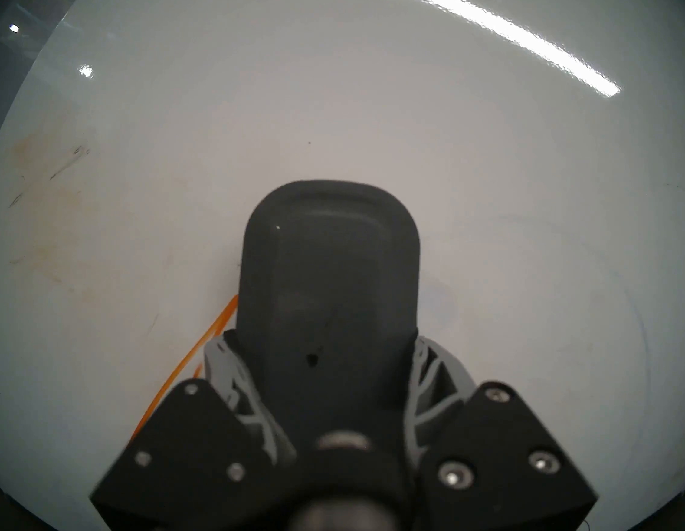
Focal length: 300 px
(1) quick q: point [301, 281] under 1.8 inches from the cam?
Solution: no
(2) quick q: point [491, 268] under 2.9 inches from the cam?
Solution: no
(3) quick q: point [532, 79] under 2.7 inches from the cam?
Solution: no
